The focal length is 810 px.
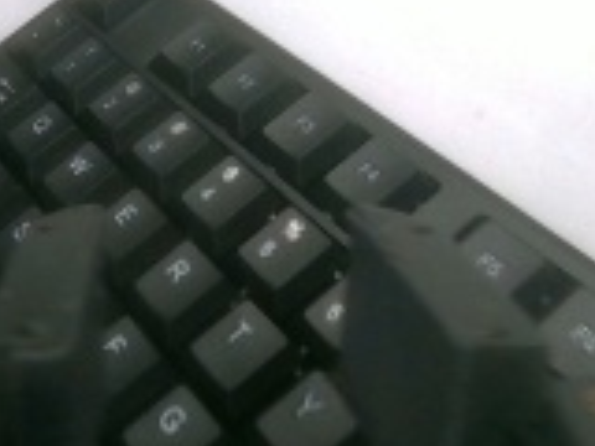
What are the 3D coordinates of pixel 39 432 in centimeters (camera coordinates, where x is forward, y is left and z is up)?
(6.8, 2.3, -1.8)

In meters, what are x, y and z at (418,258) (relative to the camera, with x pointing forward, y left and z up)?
(0.091, -0.012, -0.004)

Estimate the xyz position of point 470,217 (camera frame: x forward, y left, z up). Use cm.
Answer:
(15.6, -3.1, 0.1)

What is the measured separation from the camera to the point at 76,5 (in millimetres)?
211

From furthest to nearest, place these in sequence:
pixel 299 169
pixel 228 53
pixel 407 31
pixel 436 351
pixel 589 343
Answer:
pixel 407 31 → pixel 228 53 → pixel 299 169 → pixel 589 343 → pixel 436 351

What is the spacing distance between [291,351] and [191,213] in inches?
1.45

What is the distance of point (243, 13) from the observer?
0.226 metres

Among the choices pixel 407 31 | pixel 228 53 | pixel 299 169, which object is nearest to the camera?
pixel 299 169

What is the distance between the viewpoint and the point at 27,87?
193 mm

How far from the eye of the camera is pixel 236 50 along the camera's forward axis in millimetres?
187

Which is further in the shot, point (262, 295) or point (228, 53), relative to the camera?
point (228, 53)

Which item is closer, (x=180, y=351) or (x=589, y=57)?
(x=180, y=351)

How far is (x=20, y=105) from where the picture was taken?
0.190m

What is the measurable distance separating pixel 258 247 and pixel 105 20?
0.280 ft

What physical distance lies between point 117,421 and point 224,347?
23mm

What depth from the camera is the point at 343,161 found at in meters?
0.162

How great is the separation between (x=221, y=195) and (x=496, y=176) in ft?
0.201

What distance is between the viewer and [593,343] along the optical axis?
0.136m

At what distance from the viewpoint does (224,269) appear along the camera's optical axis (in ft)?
0.523

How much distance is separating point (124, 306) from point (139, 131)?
44mm

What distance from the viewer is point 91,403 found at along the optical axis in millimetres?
73

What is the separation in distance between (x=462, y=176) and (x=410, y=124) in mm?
38
